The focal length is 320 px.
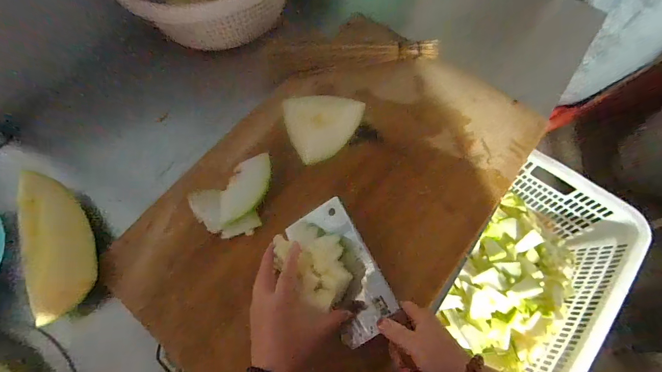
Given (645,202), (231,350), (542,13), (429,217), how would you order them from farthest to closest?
(645,202) → (542,13) → (429,217) → (231,350)

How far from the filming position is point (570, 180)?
2.381 ft

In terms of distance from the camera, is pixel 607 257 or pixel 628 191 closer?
pixel 607 257

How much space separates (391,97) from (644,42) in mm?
1069

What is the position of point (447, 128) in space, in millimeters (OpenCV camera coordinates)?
(202, -100, 557)

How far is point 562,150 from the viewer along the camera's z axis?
1.454 meters

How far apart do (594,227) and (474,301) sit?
1.127 ft

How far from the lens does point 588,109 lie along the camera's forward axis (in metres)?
1.304

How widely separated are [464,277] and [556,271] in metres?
0.216

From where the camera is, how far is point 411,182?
52.8 centimetres

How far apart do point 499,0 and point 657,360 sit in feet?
3.914

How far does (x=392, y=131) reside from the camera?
56.1 centimetres

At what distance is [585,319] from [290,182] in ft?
2.057

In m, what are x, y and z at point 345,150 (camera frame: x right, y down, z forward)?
(0.024, -0.062, 0.551)

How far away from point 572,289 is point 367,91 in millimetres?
625

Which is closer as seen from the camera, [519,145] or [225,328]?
[225,328]

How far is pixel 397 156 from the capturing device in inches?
21.46

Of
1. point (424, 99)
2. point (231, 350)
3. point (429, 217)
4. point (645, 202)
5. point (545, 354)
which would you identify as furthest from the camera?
point (645, 202)

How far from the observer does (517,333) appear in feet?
2.147

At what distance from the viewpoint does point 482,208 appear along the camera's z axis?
1.641 feet

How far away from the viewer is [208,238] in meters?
0.493

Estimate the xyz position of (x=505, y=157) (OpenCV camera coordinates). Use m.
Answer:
(0.289, -0.048, 0.534)

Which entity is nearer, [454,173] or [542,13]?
[454,173]
